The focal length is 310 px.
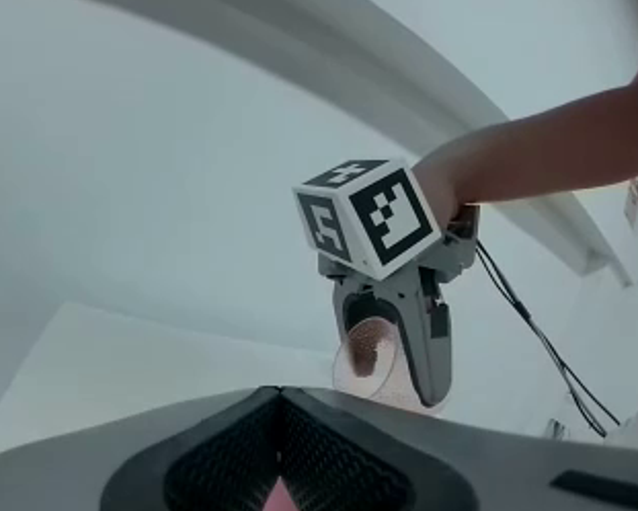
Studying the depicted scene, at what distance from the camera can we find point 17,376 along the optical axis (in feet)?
0.913

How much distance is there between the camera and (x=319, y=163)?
0.698 m

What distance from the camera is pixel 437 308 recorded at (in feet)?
0.781

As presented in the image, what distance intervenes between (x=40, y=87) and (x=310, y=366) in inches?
32.45

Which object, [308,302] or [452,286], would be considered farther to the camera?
[452,286]

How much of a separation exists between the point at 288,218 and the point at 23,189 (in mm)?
572

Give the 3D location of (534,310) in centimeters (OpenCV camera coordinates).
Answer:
(103.0, 26.8, 135.6)

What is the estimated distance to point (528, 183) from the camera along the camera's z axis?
0.249m

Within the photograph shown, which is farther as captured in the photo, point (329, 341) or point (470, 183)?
point (329, 341)

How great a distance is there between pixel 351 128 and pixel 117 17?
0.568 metres

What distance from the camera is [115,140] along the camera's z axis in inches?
19.87

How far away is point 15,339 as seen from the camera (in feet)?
1.620

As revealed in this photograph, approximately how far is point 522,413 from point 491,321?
99.7 centimetres

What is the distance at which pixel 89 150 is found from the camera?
1.599 ft

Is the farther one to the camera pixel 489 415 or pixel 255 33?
pixel 489 415

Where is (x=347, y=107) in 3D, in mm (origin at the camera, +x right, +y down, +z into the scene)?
(74, -349, 694)

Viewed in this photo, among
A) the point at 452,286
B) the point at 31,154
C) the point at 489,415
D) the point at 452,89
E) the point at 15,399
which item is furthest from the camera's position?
the point at 489,415

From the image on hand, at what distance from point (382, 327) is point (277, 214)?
45.8 centimetres

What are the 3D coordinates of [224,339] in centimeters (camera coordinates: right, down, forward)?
(-20.1, 18.4, 64.0)

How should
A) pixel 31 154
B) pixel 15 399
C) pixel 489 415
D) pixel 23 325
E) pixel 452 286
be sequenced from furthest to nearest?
pixel 489 415 → pixel 452 286 → pixel 23 325 → pixel 31 154 → pixel 15 399

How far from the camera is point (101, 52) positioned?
446mm

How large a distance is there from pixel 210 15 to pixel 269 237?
50.1 centimetres

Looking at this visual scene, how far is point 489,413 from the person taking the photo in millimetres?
1419
